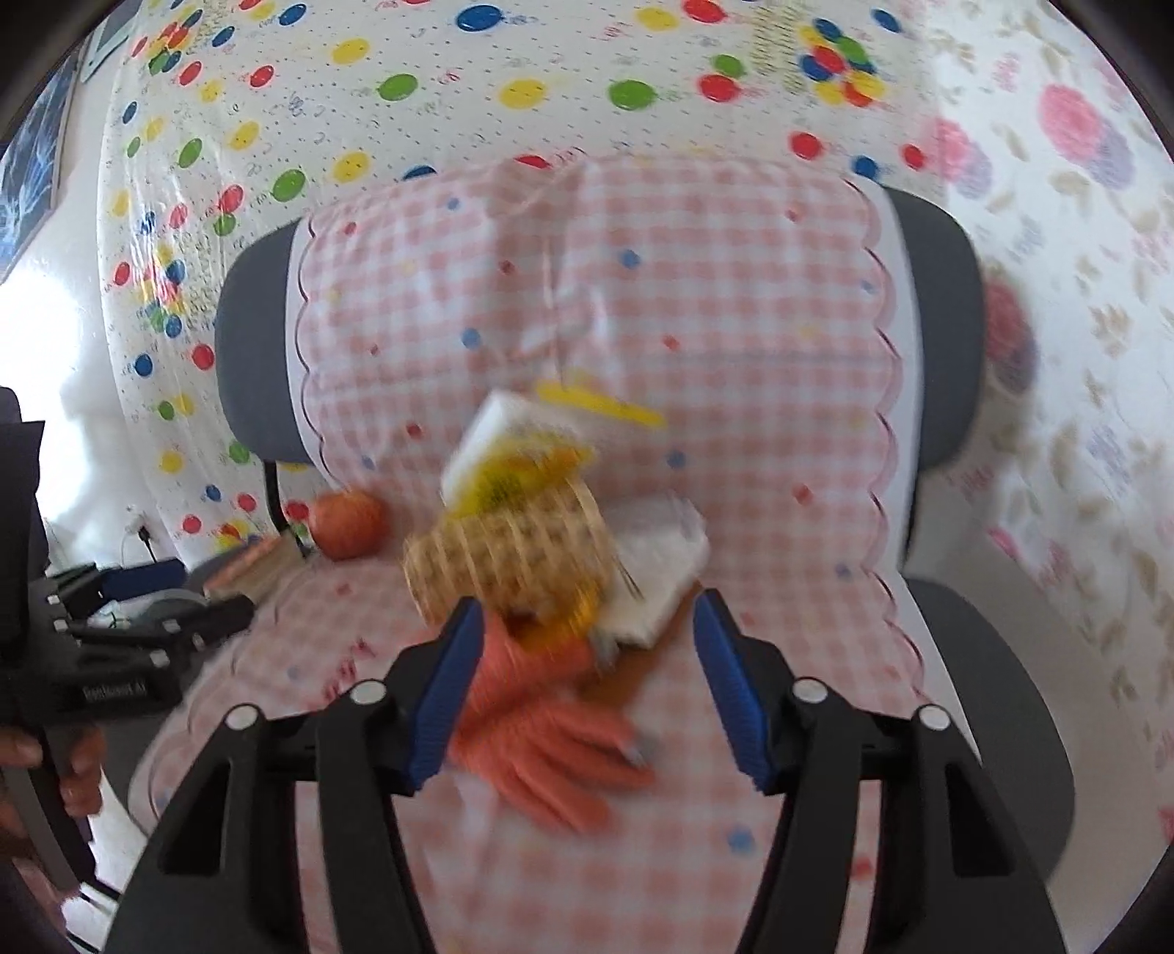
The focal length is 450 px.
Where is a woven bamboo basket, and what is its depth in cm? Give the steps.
Pixel: (527, 558)
Edges: (413, 597), (609, 534)
Size in pixels = √((609 - 413)² + (597 - 534)²) = 206 px
Actual size ≈ 13.6 cm
Depth = focal length · actual size / size in pixels = 450 · 13.6 / 206 = 29.7 cm
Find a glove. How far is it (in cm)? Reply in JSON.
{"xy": [552, 743], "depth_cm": 21.7}
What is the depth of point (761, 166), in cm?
28.6
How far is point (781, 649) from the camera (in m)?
0.295
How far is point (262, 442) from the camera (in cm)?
42.2
